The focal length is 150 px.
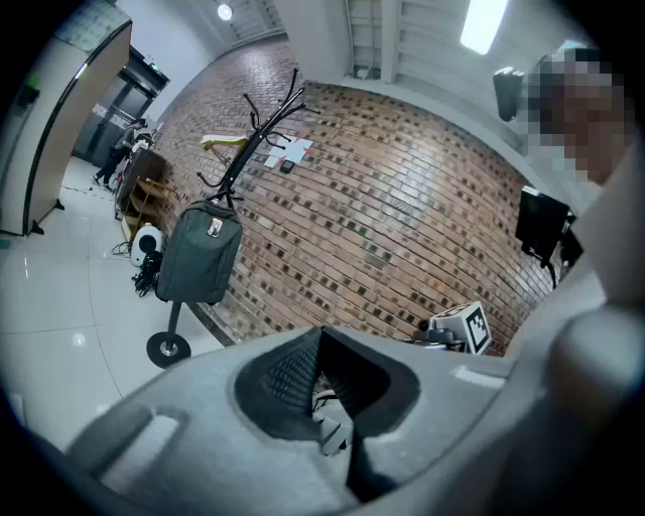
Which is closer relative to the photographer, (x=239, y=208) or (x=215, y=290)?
(x=215, y=290)

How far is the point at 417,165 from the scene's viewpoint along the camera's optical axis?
2.678 ft

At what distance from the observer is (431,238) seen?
78.7 cm

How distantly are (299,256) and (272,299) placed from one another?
33.0 centimetres

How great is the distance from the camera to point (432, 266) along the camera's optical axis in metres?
0.778

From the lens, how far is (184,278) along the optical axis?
0.463m

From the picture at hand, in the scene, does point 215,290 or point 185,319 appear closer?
point 215,290

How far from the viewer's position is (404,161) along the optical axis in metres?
0.832

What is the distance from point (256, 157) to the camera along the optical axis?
1.028 meters

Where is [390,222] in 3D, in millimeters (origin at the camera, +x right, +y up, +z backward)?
(393, 201, -832)

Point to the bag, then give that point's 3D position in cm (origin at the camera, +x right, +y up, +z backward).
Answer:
[200, 253], at (-46.0, 1.2, -47.9)

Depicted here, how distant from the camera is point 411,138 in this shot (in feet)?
2.717

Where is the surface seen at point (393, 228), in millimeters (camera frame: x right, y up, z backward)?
(409, 165, -827)

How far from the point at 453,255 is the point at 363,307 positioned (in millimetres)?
637

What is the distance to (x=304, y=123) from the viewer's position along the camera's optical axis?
970 millimetres

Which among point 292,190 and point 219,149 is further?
point 219,149

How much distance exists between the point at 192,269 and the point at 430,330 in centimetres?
72.2

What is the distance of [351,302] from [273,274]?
504 mm
